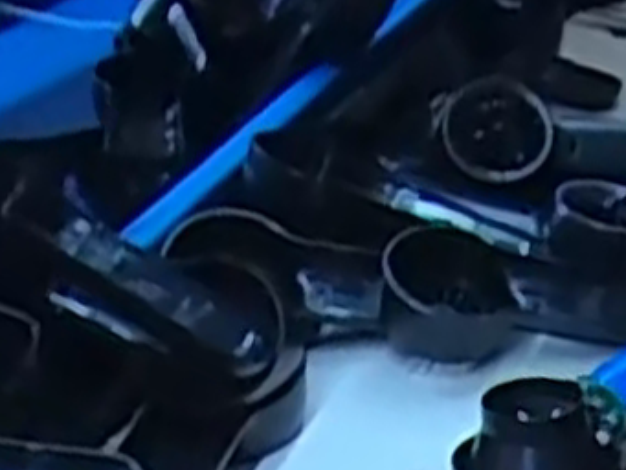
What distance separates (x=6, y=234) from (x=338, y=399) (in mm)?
160

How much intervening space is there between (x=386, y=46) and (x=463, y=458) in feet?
1.211

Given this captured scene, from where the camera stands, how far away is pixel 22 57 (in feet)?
3.391

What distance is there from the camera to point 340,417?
1.910ft

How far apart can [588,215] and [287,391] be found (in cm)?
18.0

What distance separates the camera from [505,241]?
0.645 m

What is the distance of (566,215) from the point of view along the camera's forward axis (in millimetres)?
643

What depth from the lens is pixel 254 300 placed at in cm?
55.1

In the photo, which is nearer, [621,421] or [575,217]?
[621,421]

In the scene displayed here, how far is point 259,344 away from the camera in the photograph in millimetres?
543

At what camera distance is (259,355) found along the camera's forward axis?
1.764 ft

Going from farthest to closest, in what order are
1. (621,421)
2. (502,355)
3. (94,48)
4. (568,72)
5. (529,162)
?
(94,48) > (568,72) > (529,162) > (502,355) > (621,421)

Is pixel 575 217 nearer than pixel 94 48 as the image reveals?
Yes

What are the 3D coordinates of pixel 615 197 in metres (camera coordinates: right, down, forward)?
(0.148, -0.019, 0.660)

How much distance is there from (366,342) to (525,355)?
7.4 cm

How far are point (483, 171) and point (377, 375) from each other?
132mm

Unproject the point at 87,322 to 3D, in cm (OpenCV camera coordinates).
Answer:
(-8.7, 3.5, 55.1)

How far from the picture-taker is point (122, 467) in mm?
463

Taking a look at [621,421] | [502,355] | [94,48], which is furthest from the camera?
[94,48]

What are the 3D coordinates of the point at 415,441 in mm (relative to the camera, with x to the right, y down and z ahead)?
(43, 86, 568)

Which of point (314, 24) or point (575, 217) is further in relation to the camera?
point (314, 24)

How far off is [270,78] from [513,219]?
0.718ft

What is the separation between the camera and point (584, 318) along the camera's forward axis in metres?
0.601
